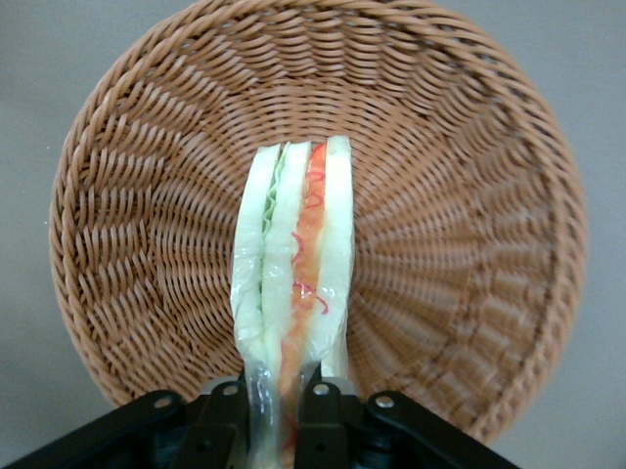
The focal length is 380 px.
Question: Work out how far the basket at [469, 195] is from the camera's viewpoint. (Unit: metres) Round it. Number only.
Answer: 0.24

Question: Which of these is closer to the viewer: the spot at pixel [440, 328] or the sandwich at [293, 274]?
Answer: sandwich at [293, 274]

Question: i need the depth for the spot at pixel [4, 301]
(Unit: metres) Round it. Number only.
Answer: 0.28

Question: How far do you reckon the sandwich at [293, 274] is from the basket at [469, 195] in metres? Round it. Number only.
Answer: 0.14

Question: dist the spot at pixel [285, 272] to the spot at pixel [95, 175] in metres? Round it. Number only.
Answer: 0.14

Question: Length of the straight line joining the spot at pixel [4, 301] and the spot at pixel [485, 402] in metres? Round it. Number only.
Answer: 0.34

